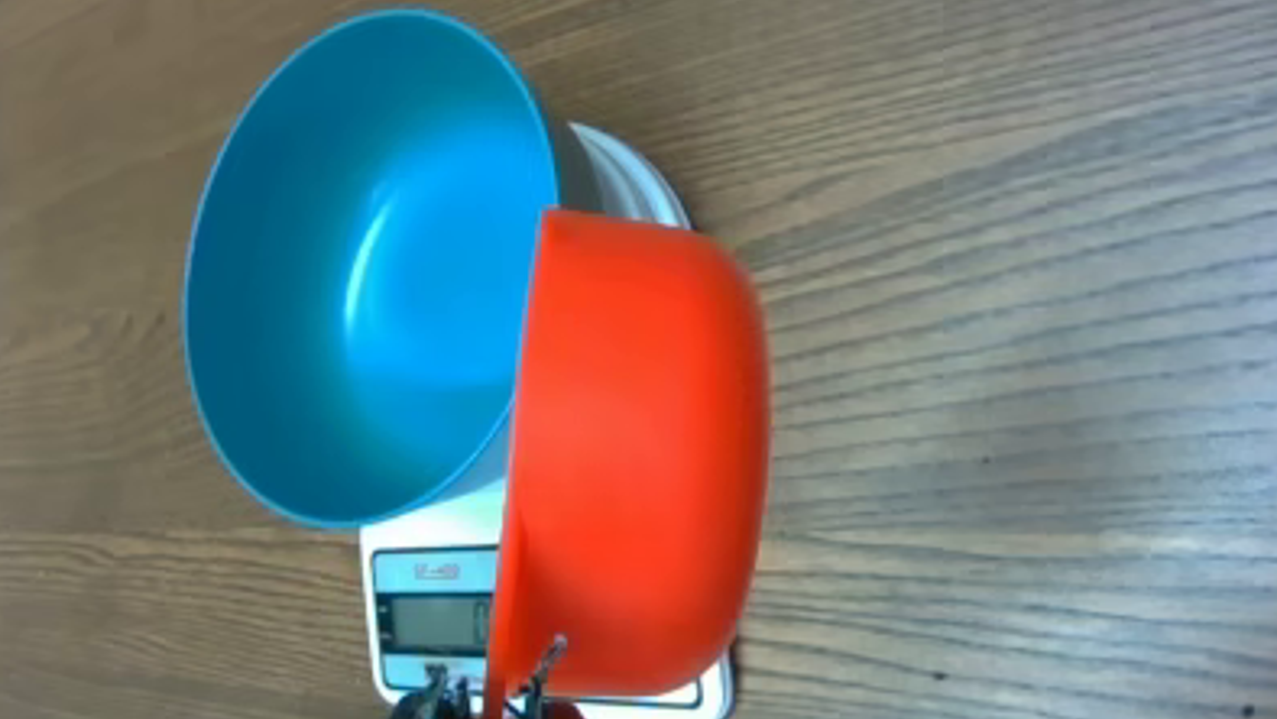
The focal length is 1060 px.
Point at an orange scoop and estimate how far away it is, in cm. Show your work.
Location: (640, 383)
Edges: (506, 510), (757, 536)
Size in pixels = sqrt((757 - 506)**2 + (536 - 510)**2) = 252 px
True size ~ 2.7 cm
Depth = focal length * true size / size in pixels = 1060 * 2.7 / 252 = 11.4 cm
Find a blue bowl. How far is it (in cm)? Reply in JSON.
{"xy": [393, 166], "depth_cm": 40.5}
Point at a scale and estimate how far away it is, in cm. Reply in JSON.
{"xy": [432, 552], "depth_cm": 40.3}
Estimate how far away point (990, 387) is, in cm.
31.4
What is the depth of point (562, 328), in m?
0.111
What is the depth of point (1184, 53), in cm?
29.5
